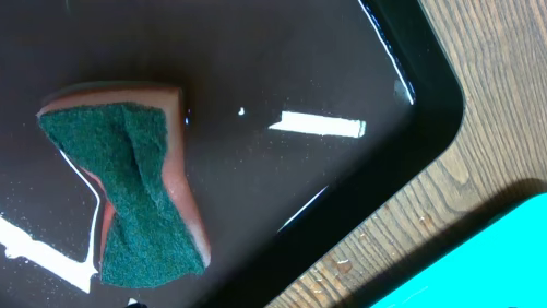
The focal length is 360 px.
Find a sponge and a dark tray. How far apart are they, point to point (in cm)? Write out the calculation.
Sponge: at (127, 197), depth ≈ 15.3 cm
Dark tray: at (334, 130), depth ≈ 20.3 cm
Offset in the image plane ≈ 9.9 cm
Depth offset = 20.3 - 15.3 = 5.0 cm
Distance = √(offset in the image plane² + depth offset²) = √(9.9² + 5.0²) = 11.1 cm
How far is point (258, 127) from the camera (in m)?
0.19
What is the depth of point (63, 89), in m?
0.15
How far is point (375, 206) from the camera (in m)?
0.19
